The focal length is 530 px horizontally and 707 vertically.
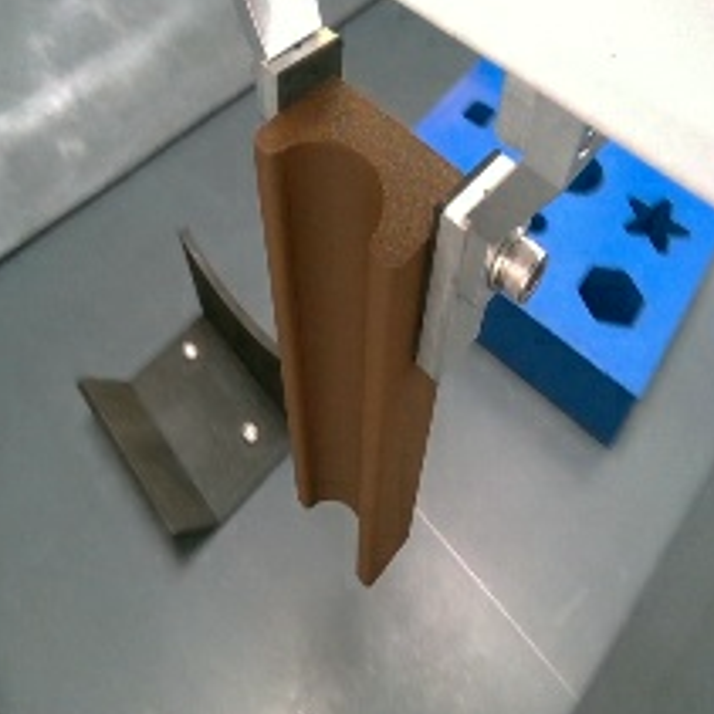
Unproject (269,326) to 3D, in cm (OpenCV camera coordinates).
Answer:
(-7.1, -1.8, 42.4)

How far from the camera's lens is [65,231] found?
0.478 meters

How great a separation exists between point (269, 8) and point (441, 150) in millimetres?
326

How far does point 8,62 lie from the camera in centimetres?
46.1

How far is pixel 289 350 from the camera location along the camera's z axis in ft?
0.613

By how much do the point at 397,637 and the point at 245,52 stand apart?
0.466m

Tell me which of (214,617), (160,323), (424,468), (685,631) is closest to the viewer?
(685,631)

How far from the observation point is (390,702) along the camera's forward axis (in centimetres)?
30.0

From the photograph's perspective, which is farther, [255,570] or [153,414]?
[153,414]

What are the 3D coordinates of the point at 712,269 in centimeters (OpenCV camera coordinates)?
(29.0, -5.4, 44.3)

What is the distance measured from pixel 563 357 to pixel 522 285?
0.267 metres

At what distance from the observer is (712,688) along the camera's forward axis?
10.15 inches

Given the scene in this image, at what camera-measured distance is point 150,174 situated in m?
0.511

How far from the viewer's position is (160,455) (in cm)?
35.4

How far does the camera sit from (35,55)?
0.470m

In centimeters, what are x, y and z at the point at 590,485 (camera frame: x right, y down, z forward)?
(15.6, 6.5, 35.8)

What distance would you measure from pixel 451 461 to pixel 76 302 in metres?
0.324

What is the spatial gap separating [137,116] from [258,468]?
1.028 feet

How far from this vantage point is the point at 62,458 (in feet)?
1.223

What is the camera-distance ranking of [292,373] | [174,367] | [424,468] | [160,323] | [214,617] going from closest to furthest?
1. [292,373]
2. [214,617]
3. [424,468]
4. [174,367]
5. [160,323]

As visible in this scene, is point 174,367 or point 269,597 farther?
point 174,367

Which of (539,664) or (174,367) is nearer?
(539,664)

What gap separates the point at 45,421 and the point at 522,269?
38.8 cm
